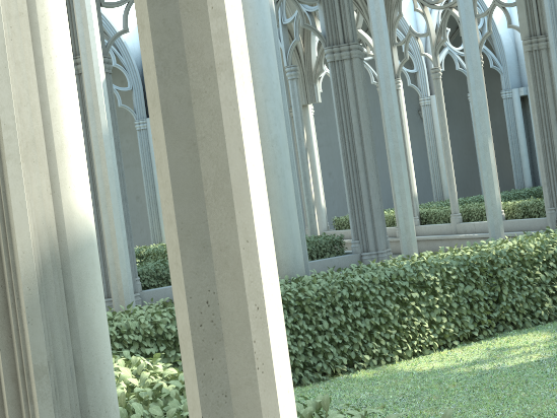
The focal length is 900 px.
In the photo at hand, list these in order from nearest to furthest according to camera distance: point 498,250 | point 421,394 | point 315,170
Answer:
point 421,394 < point 498,250 < point 315,170

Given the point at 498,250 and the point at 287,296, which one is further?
the point at 498,250

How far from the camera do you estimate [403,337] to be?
27.3 ft

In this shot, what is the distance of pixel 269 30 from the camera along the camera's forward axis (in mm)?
8682

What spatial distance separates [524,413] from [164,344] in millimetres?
2732

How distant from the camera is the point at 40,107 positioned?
2963 mm

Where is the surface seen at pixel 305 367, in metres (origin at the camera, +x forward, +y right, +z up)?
(7.87, 0.23, -1.38)

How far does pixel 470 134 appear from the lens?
110 ft

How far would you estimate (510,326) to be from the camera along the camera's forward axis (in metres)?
9.04

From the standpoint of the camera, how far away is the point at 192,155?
154cm

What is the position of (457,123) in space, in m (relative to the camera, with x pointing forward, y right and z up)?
(33.35, 6.50, 3.14)

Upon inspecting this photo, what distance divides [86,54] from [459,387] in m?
4.28

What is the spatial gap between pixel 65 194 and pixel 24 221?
299 millimetres

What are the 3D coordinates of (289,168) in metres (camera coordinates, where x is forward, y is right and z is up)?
(8.72, 0.10, 0.39)

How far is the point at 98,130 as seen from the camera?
316 inches

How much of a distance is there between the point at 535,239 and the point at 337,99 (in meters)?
6.32

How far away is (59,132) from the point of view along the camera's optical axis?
3.03m

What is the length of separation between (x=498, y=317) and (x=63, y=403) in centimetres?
686

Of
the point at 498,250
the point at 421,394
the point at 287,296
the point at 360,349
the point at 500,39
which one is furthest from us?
the point at 500,39

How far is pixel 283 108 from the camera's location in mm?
8975

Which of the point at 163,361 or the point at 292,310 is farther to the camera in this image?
the point at 292,310

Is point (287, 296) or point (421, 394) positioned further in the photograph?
point (287, 296)

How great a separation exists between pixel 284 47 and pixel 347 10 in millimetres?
1897
